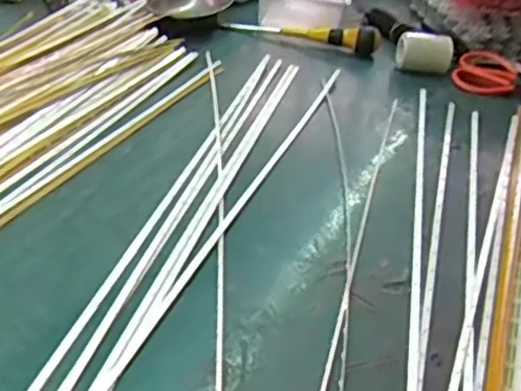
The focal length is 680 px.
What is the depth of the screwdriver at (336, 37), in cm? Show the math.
Opposite edges: (221, 27), (378, 30)
True size parallel to the image plane: about 21.9 cm
Apparent size = sqrt((378 - 221)^2 + (30 - 27)^2) = 157 px
Depth = focal length * true size / apparent size = 680 * 21.9 / 157 = 94.9 cm
